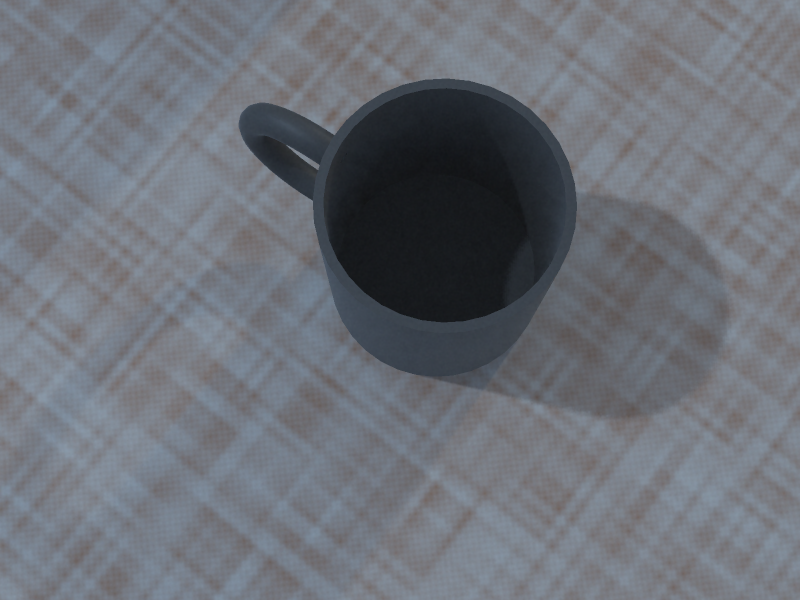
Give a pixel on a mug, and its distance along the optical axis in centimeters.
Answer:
(430,217), 42.7 centimeters

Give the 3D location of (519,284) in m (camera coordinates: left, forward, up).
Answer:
(-0.042, 0.422, 0.005)

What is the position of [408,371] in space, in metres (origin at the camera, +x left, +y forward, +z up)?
(-0.003, 0.417, -0.025)

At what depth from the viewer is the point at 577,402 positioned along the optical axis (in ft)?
1.37

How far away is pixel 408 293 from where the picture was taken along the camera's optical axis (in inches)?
16.60

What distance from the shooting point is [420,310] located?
420 mm

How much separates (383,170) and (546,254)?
64 mm

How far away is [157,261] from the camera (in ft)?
1.40

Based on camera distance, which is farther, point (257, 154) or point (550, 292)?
point (550, 292)

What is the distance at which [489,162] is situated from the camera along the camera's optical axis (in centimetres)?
40.2

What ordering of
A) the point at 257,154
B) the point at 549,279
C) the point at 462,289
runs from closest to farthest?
the point at 549,279 < the point at 257,154 < the point at 462,289

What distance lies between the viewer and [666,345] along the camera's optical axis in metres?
0.42

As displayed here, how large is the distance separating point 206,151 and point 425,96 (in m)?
0.11

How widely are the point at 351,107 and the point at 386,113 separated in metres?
0.08

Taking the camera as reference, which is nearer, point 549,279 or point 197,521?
point 549,279

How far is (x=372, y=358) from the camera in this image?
42.1 centimetres

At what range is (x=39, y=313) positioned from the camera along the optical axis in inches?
16.70

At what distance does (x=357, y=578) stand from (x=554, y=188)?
147 millimetres
